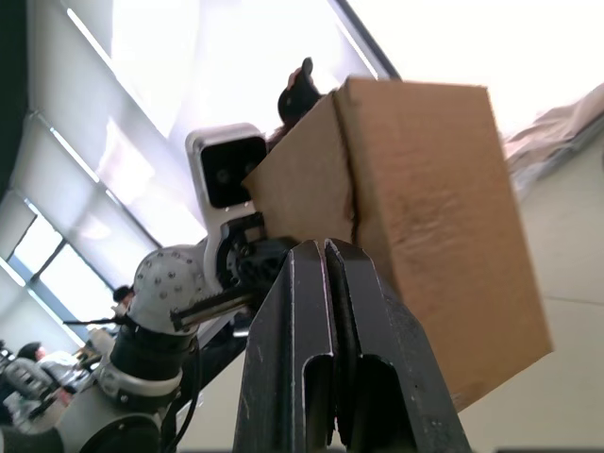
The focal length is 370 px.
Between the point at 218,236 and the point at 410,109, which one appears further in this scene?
the point at 218,236

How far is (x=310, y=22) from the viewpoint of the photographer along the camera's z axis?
970 mm

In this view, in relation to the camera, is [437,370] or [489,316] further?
[489,316]

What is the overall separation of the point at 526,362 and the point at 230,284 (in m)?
0.158

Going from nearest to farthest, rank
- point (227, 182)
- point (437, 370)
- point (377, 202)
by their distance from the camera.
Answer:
point (437, 370), point (377, 202), point (227, 182)

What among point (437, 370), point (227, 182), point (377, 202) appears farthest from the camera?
point (227, 182)

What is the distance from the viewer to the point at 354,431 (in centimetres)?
6.5

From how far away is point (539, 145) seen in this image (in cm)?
52.4

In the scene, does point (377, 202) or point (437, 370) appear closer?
point (437, 370)

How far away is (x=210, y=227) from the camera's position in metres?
0.234

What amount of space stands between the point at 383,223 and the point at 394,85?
0.137ft

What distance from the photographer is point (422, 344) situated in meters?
0.062

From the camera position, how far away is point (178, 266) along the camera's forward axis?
284 mm

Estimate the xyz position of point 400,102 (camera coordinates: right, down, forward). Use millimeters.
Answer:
(30, -36, 111)

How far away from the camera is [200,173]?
0.716 ft

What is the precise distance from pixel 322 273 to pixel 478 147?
0.083 metres

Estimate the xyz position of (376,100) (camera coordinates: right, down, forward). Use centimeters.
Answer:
(2.2, -3.5, 10.7)

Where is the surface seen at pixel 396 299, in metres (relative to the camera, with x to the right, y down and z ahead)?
(0.018, 0.015, 0.070)

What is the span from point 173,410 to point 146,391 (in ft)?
0.146

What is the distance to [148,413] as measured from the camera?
290 millimetres

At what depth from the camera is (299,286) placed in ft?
0.234
